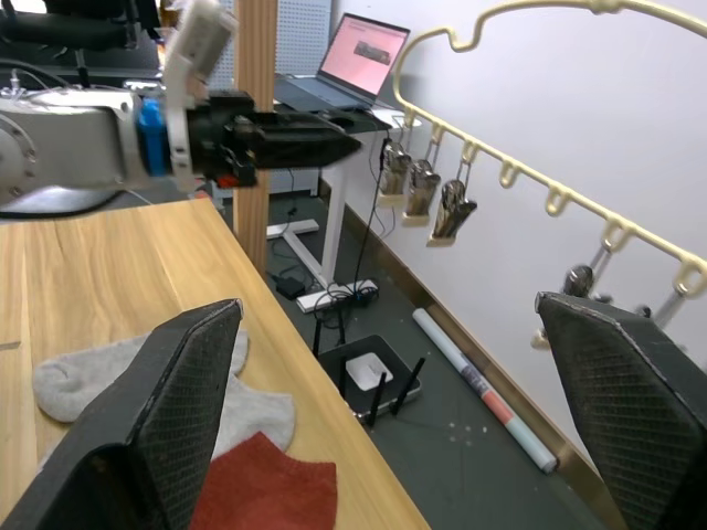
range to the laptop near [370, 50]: 131.7 centimetres.
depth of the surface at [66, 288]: 46.3 centimetres.
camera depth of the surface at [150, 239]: 56.2 centimetres.
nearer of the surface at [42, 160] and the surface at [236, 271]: The surface at [42, 160].
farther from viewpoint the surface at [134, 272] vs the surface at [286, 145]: The surface at [134, 272].
